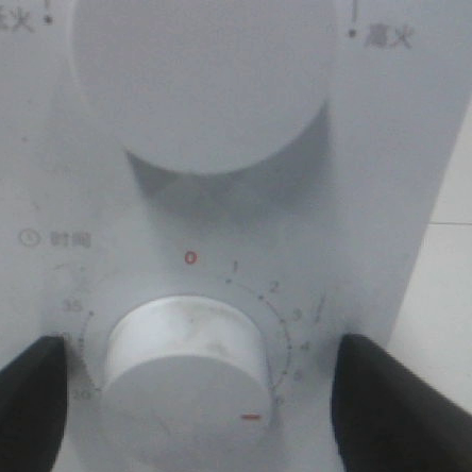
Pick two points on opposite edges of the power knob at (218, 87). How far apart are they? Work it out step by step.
Real size ≈ 3.6 cm
Edge pixels: (82, 87), (324, 87)
Size in the image = 324 - 82 = 242 px
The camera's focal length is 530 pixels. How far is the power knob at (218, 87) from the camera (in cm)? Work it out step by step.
Distance = focal length × real size / size in the image = 530 × 3.6 / 242 = 7.9 cm
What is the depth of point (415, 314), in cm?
31.7
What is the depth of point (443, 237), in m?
0.395
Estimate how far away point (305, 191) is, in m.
0.104
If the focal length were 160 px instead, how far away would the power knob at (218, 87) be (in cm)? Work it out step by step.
Distance = focal length × real size / size in the image = 160 × 3.6 / 242 = 2.4 cm
